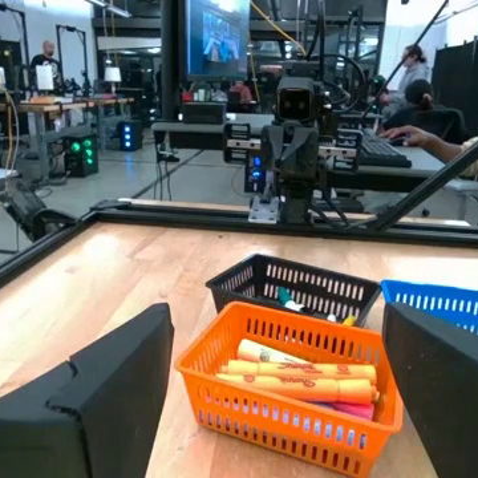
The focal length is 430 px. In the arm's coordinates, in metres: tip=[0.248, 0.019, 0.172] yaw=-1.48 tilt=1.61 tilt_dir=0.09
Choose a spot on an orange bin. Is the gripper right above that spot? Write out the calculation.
Orange bin: at (287, 383)
Going straight down, the gripper lands: below the picture
Gap right in the picture ≈ 0.034 m
Gap up in the picture ≈ 0.179 m
Picture right, in the arm's axes = (cos(yaw), sin(yaw)) = (cos(-1.48), sin(-1.48)) = (0.091, -0.996)
Picture up, in the arm's axes = (-sin(yaw), cos(yaw)) = (0.996, 0.091)
Move = gap right * picture right + gap up * picture up = 0.034 * (0.091, -0.996) + 0.179 * (0.996, 0.091) = (0.181, -0.018) m
Goal = tip + move = (0.248, 0.019) + (0.181, -0.018) = (0.429, 0.001) m
Length of the move = sqrt(0.181^2 + (-0.018)^2) = 0.182 m
Lined up (within 0.02 m)? 0.182 >= 0.02, so no
